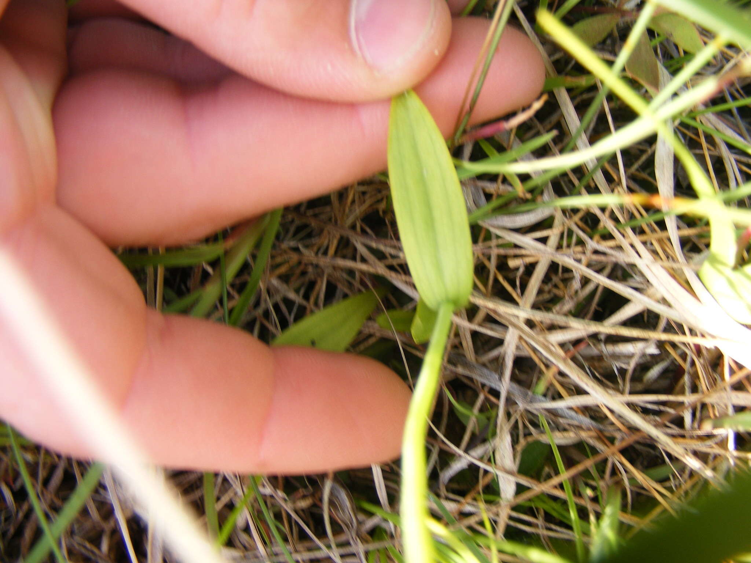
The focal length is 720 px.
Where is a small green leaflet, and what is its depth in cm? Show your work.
Position in the image: (429, 204)
Endpoints: (403, 93), (454, 306)
Size in pixels = sqrt((454 - 403)**2 + (306 - 93)**2) = 219 px
True size ~ 2.8 cm
Depth = focal length * true size / size in pixels = 720 * 2.8 / 219 = 9.2 cm
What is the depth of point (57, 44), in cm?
10.9
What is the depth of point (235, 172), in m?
0.103
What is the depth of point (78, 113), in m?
0.099
